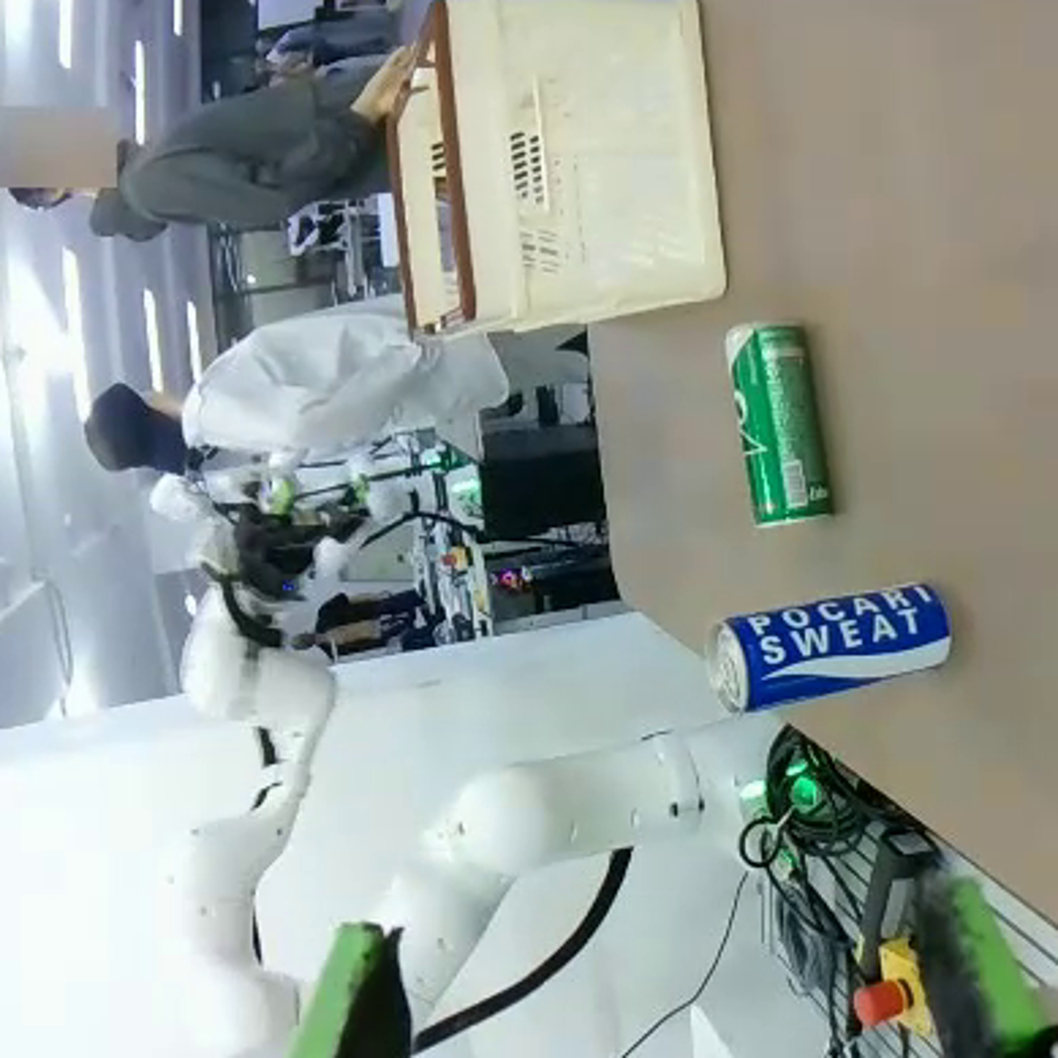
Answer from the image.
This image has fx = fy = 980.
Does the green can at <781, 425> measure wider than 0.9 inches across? yes
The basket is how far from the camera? 25.4 inches.
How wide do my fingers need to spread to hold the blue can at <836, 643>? Looks like 2.0 inches.
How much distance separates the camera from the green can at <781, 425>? The green can at <781, 425> sits about 24.0 inches away.
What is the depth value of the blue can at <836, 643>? 20.2 inches, roughly.
